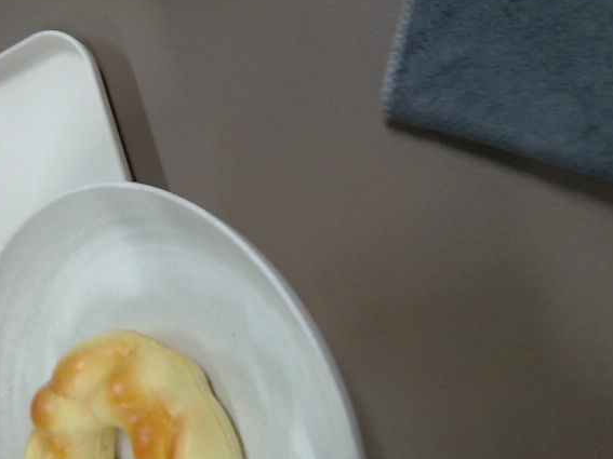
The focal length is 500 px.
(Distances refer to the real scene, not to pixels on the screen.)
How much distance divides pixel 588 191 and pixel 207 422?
0.627ft

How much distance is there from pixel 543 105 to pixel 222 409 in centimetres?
18.6

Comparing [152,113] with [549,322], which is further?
[152,113]

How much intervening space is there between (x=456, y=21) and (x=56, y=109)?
0.24 meters

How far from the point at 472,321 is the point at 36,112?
28.9 centimetres

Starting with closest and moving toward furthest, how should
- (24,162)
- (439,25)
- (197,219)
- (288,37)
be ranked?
1. (197,219)
2. (439,25)
3. (288,37)
4. (24,162)

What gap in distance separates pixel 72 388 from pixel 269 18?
20.1 cm

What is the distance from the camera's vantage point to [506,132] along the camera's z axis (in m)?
0.22

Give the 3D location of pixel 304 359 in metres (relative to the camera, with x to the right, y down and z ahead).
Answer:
(-0.001, 0.046, 0.178)

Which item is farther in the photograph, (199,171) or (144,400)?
(199,171)

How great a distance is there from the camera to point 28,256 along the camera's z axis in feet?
0.70

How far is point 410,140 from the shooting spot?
0.25 m

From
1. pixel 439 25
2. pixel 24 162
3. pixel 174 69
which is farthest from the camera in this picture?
pixel 24 162

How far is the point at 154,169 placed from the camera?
0.30 m

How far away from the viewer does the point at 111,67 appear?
30.2cm

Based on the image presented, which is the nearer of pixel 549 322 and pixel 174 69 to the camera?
pixel 549 322

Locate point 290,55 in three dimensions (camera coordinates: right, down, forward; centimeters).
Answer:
(-0.9, -9.2, 26.5)

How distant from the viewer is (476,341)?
24.4cm

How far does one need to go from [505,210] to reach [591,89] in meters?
0.06

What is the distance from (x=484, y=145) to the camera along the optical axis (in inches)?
9.29

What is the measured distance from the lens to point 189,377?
193 millimetres

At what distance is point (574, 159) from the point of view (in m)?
0.21

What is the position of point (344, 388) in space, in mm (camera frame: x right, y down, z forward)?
(20, 84, 265)
